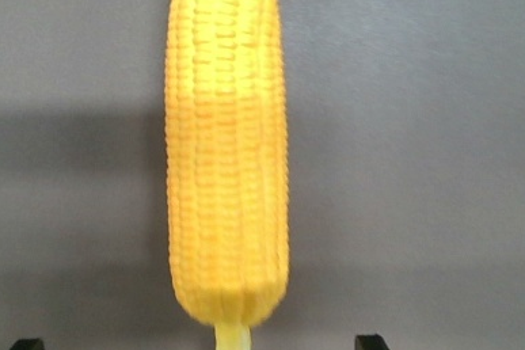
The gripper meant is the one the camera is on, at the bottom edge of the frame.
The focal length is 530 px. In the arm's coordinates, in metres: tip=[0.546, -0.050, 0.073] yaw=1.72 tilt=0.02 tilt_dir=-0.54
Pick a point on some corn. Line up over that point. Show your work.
Corn: at (225, 124)
Spot straight below the gripper: (207, 307)
Error right in the image: about 0.008 m
Error up in the image: about 0.067 m
Image right, in the arm's axes = (cos(yaw), sin(yaw)) = (cos(1.72), sin(1.72)) = (-0.149, 0.989)
Image up, in the arm's axes = (-sin(yaw), cos(yaw)) = (-0.989, -0.149)
Move = error right * image right + error up * image up = 0.008 * (-0.149, 0.989) + 0.067 * (-0.989, -0.149) = (-0.067, -0.002) m
Target = tip + move = (0.546, -0.050) + (-0.067, -0.002) = (0.479, -0.052) m
Distance to move = sqrt((-0.067)^2 + (-0.002)^2) = 0.067 m
Lined up to begin with (within 0.02 m)? 0.067 >= 0.02, so no
